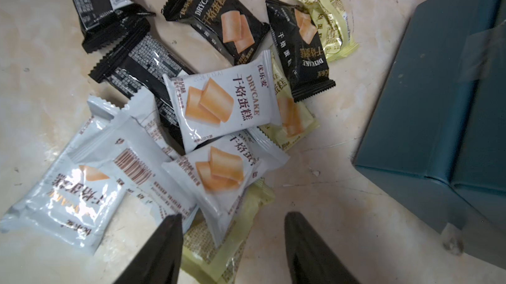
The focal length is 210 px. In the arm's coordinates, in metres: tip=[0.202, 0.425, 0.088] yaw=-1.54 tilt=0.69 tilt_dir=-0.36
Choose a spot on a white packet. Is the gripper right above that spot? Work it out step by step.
White packet: at (214, 180)
Where the gripper would land: (218, 214)
Offset right in the picture ≈ -0.001 m
Offset up in the picture ≈ 0.016 m
Picture right, in the arm's axes = (cos(yaw), sin(yaw)) = (cos(-1.54), sin(-1.54)) = (0.031, -1.000)
Picture up, in the arm's axes = (-sin(yaw), cos(yaw)) = (1.000, 0.031)
Move = offset right × picture right + offset up × picture up = -0.001 × (0.031, -1.000) + 0.016 × (1.000, 0.031) = (0.016, 0.001) m
Goal = tip + move = (0.202, 0.425) + (0.016, 0.001) = (0.218, 0.426) m
Distance to move = √(0.016² + 0.001²) = 0.016 m
Lined up (within 0.02 m)? 0.016 < 0.02, so yes
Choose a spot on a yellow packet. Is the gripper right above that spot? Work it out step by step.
Yellow packet: at (214, 254)
Where the gripper would land: (218, 214)
Offset right in the picture ≈ 0.004 m
Offset up in the picture ≈ -0.030 m
Picture right, in the arm's axes = (cos(yaw), sin(yaw)) = (cos(-1.54), sin(-1.54)) = (0.031, -1.000)
Picture up, in the arm's axes = (-sin(yaw), cos(yaw)) = (1.000, 0.031)
Move = offset right × picture right + offset up × picture up = 0.004 × (0.031, -1.000) + (-0.030) × (1.000, 0.031) = (-0.030, -0.005) m
Goal = tip + move = (0.202, 0.425) + (-0.030, -0.005) = (0.172, 0.420) m
Distance to move = √((-0.030)² + (-0.005)²) = 0.030 m
Lined up (within 0.02 m)? 0.030 ≥ 0.02, so no
